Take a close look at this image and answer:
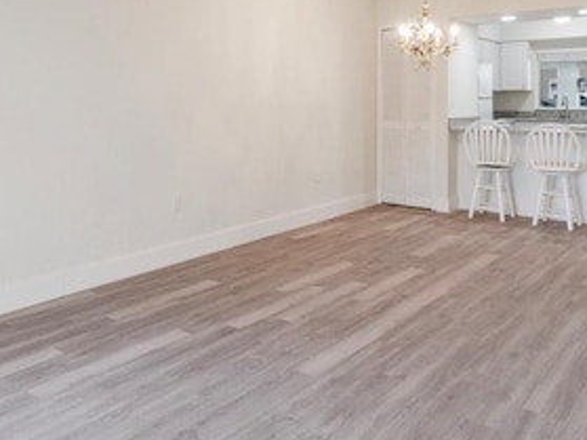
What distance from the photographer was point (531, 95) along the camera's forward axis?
989cm

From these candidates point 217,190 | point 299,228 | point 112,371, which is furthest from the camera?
point 299,228

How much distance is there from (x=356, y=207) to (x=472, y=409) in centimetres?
450

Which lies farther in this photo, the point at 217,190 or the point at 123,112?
the point at 217,190

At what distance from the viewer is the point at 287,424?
267cm

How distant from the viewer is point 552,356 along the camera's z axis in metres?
3.44

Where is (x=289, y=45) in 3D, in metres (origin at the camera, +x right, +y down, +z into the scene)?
(-0.05, -1.68, 5.91)

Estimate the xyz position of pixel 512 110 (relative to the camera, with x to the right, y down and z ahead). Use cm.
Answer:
(323, -170, 981)

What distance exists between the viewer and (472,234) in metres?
6.17

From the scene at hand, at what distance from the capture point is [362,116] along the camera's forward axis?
7.23 m

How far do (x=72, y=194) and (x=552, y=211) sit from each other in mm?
4887

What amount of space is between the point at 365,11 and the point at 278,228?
2.81 meters

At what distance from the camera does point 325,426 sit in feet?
8.77

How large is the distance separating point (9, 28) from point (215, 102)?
1938mm

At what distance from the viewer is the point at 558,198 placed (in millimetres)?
6769

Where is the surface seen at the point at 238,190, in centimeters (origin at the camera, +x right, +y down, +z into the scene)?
(-49, -28, 551)

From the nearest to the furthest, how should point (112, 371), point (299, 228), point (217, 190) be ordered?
point (112, 371)
point (217, 190)
point (299, 228)

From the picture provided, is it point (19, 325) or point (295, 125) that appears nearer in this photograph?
point (19, 325)

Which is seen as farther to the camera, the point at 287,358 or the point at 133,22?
the point at 133,22

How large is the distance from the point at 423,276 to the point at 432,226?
72.2 inches

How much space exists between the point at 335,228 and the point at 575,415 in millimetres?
3616

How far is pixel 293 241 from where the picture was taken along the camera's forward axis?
5.77 m

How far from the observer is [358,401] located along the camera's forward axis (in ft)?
9.46
